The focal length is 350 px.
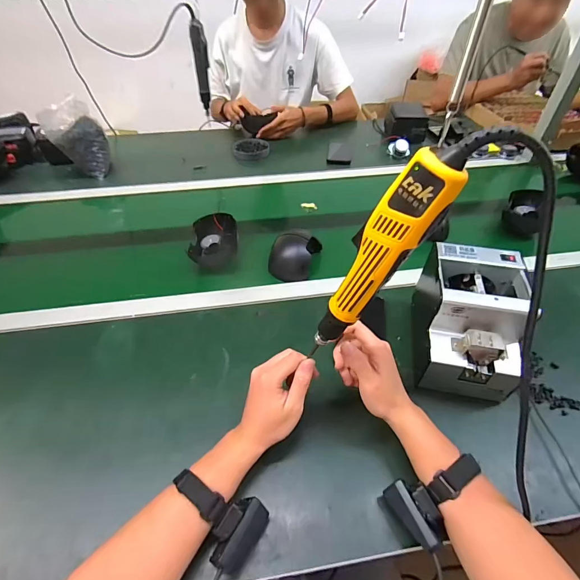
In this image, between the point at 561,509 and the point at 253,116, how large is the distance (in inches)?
47.04

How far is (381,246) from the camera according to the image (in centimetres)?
28.2

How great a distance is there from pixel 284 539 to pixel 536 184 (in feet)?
4.119

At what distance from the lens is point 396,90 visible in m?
2.429

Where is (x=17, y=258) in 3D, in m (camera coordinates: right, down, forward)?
(-0.903, -0.105, 1.136)

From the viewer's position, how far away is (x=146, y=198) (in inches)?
49.70

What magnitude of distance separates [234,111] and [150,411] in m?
0.994

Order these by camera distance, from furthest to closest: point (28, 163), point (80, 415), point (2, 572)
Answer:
1. point (28, 163)
2. point (80, 415)
3. point (2, 572)

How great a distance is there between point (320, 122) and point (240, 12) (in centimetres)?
46.8

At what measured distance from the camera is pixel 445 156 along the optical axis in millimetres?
236

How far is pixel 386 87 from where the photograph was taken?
7.971 ft

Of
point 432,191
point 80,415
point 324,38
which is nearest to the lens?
point 432,191

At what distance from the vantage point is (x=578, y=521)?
16.82 inches

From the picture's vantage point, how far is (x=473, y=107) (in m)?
1.336

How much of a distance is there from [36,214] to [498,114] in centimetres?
165.1

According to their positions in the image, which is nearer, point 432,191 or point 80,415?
point 432,191

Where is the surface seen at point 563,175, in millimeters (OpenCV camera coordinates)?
(822, -345, 1052)

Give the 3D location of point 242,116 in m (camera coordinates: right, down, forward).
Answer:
(-0.159, -0.576, 1.141)

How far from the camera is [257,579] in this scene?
1.242ft

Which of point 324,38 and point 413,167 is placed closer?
point 413,167

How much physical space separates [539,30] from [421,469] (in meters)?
1.675

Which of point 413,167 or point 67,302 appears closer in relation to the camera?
point 413,167

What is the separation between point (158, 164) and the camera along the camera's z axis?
1.062m
